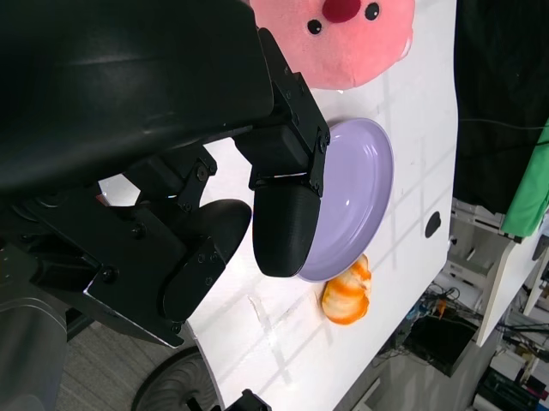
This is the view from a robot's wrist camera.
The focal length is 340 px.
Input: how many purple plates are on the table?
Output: just one
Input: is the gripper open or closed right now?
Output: looks at least partly open
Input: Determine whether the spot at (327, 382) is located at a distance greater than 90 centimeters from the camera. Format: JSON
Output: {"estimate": false}
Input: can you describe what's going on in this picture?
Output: a black robot gripper is reaching over a white table that has a purple plate, a pink plush toy and a small orange and white item on it. off to the right there's a cluttered area with shelves, cables and something green, and part of a grey floor shows at the bottom.
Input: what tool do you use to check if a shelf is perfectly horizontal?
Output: a spirit level
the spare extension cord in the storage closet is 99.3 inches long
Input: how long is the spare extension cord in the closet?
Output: 99.3 inches
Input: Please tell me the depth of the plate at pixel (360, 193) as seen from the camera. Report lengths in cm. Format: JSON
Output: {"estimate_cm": 45.9}
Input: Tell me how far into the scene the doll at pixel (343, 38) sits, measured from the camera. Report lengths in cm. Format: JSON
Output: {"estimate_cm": 23.0}
